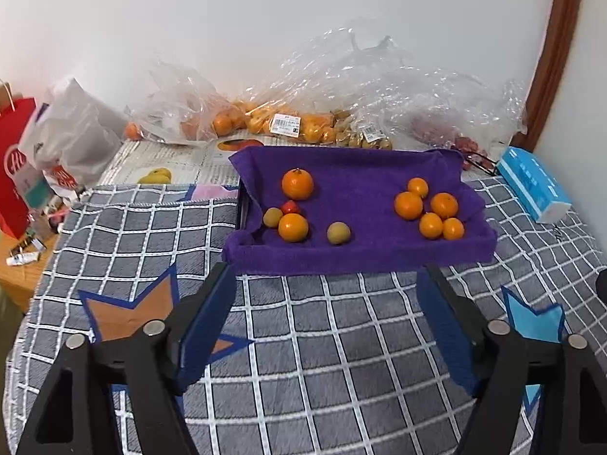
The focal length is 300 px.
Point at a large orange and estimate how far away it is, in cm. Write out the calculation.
Pixel: (297, 184)
Opposite edges: (281, 184), (313, 184)
Size in pixels = 313 - 281 = 32 px
Actual size ≈ 4.3 cm
Distance = focal length × actual size / size in pixels = 300 × 4.3 / 32 = 40.3 cm
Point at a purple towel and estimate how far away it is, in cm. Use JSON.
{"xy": [356, 182], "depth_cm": 46.3}
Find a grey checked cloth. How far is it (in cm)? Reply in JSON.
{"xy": [343, 385], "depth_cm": 22.3}
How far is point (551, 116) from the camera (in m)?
0.613
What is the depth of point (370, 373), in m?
0.234
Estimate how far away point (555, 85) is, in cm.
57.5
